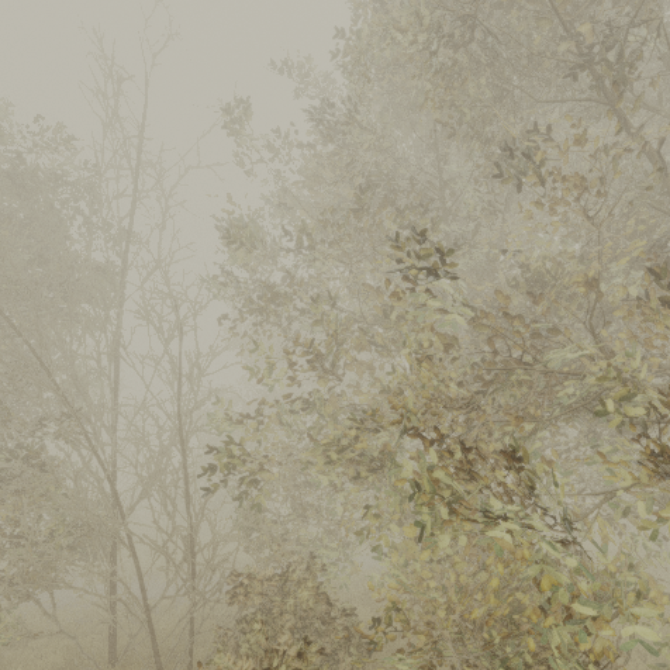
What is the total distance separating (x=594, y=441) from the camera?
4.85 metres

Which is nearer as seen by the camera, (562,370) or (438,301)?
(438,301)

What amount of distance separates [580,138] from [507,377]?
260cm

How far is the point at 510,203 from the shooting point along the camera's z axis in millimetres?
9896

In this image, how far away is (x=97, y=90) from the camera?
11025 mm

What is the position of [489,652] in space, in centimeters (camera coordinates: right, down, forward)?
(210, 433, 554)

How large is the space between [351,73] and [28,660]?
13.6 m

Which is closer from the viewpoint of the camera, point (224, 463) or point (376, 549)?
point (376, 549)

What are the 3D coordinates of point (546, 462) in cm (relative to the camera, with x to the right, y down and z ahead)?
(267, 162, 531)

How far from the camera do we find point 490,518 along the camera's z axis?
340cm

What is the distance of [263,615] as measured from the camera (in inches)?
310

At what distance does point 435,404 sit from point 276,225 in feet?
27.4

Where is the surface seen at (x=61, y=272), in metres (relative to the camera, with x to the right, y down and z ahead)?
(-5.18, -1.10, 9.23)

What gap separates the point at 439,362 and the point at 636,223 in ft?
17.9

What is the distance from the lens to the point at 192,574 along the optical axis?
8.47 meters

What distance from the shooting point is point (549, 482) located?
489cm

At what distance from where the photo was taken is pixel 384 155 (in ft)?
31.8

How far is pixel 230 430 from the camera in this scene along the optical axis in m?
7.89

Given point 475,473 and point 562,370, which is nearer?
point 475,473

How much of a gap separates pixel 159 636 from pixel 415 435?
9923 millimetres

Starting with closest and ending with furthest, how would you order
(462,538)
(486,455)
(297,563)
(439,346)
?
(462,538), (439,346), (486,455), (297,563)

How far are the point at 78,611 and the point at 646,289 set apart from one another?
16815 mm

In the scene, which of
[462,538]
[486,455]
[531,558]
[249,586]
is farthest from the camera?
[249,586]
